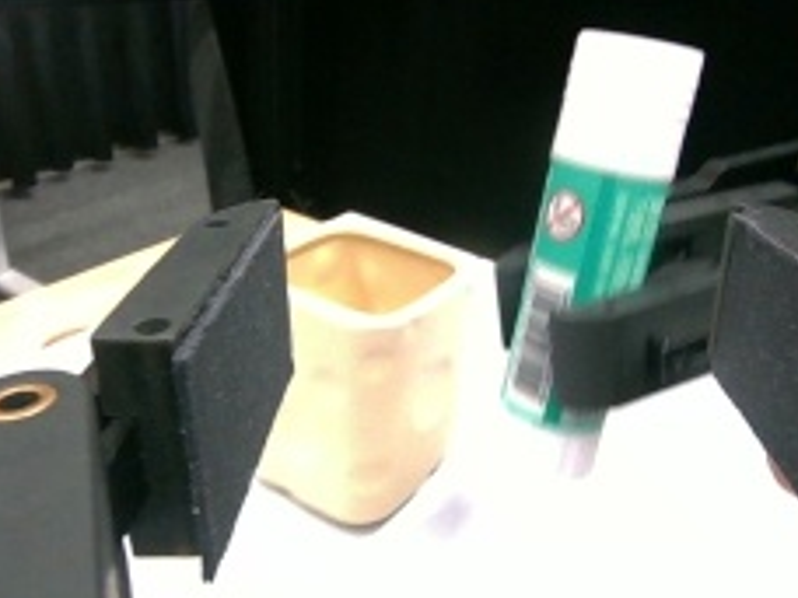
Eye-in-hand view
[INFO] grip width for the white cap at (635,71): 25 mm
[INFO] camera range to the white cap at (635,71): 151 mm
